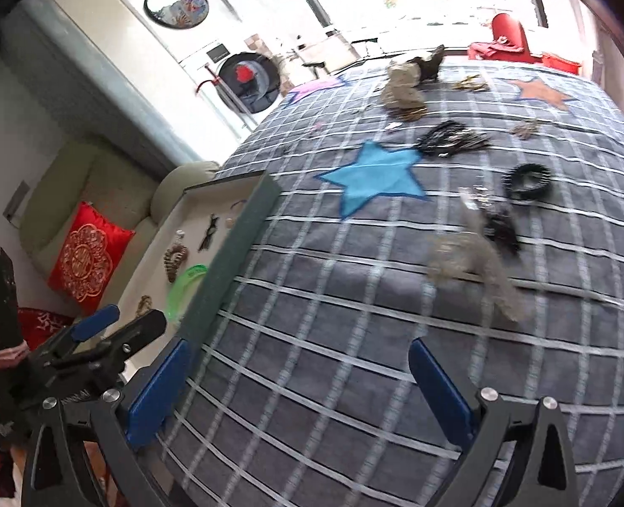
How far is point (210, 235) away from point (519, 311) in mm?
343

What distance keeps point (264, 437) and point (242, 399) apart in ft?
0.126

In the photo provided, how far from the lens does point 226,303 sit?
24.7cm

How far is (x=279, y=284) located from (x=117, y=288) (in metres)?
0.719

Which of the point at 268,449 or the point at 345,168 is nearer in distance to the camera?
the point at 268,449

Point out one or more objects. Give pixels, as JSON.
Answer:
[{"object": "black ribbed hair tie", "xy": [529, 181]}]

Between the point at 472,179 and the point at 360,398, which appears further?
the point at 472,179

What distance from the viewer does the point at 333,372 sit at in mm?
165

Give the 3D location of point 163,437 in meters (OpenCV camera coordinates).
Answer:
(-0.150, 0.187, 0.181)

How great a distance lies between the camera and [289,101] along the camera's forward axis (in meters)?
0.535

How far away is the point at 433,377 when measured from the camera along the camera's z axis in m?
0.080

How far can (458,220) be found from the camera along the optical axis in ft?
0.607

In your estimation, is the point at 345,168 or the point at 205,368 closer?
the point at 205,368

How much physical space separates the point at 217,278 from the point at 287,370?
117 mm

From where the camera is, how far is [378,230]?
21.6 cm

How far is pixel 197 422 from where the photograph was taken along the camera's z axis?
0.594 ft

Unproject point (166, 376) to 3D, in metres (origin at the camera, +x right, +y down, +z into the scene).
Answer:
(-0.055, 0.046, 0.079)

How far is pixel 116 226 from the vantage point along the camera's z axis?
83.1 cm
